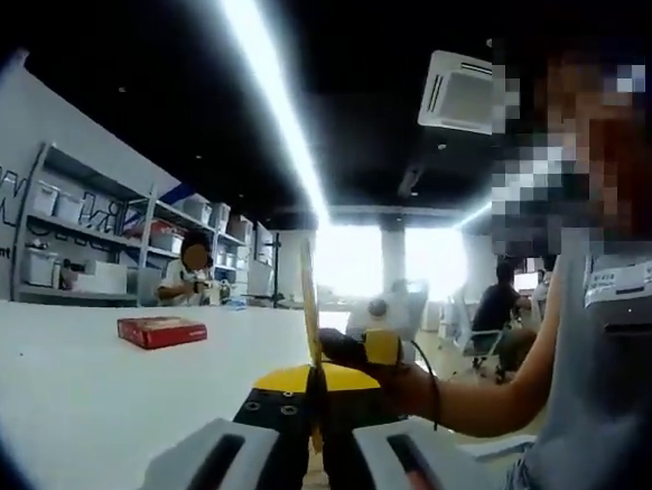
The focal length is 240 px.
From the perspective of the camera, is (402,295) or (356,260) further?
(356,260)

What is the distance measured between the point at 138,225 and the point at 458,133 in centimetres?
422.4

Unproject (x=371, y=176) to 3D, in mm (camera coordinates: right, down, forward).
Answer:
(726, -1101, 3665)

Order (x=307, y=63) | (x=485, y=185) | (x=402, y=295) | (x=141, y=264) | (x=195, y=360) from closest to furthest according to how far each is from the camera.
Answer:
(x=402, y=295), (x=195, y=360), (x=307, y=63), (x=141, y=264), (x=485, y=185)

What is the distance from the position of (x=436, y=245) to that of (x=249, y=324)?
4.469 metres

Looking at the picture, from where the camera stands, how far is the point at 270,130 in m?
2.660

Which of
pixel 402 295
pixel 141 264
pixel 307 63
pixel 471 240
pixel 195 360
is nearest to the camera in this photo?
pixel 402 295

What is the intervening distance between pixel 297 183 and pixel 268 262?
2.094 meters

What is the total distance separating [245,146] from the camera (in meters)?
2.968

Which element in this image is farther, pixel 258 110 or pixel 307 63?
pixel 258 110

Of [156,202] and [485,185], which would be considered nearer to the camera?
[156,202]

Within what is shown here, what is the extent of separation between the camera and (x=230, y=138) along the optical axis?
2.772m

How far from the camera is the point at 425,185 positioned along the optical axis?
3690 mm

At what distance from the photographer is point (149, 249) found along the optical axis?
220.4 centimetres

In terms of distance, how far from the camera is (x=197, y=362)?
405 millimetres

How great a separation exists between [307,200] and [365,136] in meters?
2.193

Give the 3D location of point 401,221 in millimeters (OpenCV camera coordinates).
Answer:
(1615, -513, 4896)

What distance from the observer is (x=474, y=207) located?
4.060 meters

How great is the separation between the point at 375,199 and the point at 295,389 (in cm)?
455.7

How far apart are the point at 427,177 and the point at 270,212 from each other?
3.384 meters

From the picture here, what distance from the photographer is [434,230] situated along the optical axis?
468.5cm

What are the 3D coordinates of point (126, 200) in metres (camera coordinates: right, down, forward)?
(-2.523, -0.610, 2.171)

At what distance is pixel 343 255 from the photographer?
4.884m
